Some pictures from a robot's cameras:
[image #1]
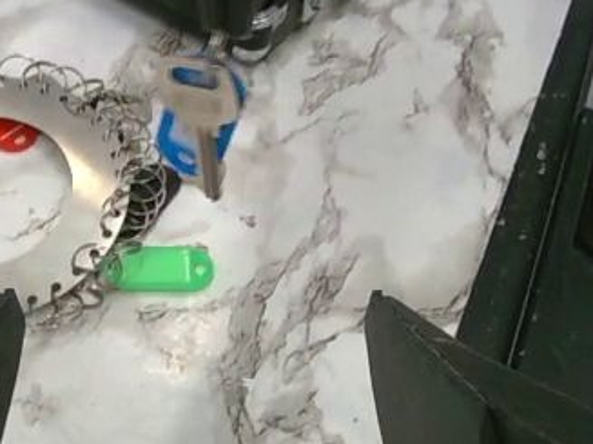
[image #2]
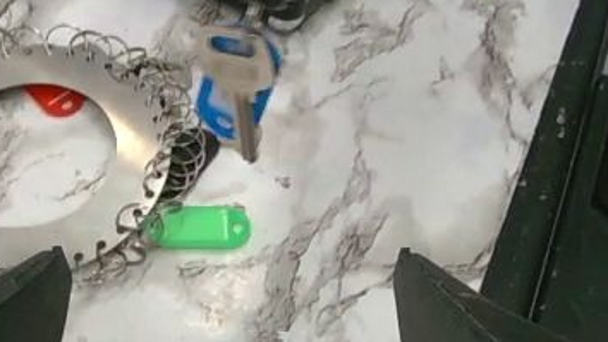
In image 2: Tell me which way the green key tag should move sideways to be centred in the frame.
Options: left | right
right
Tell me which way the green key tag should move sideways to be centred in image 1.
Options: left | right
right
